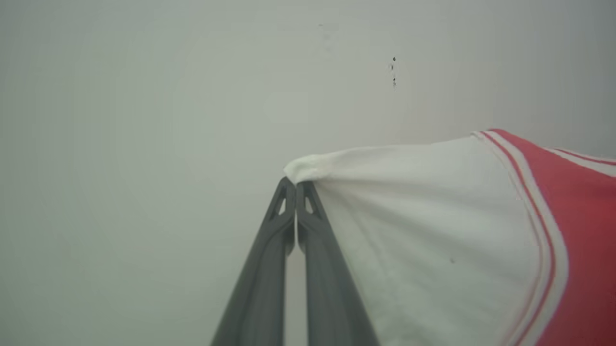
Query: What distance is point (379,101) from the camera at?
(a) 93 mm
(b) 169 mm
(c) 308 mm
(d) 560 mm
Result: d
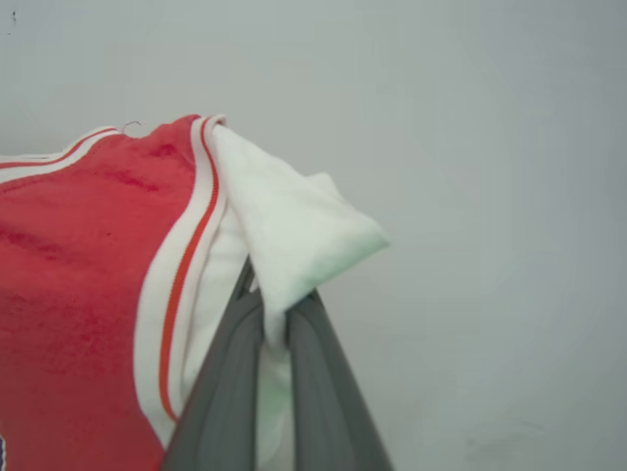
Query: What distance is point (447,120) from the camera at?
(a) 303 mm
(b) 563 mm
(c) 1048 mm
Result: a
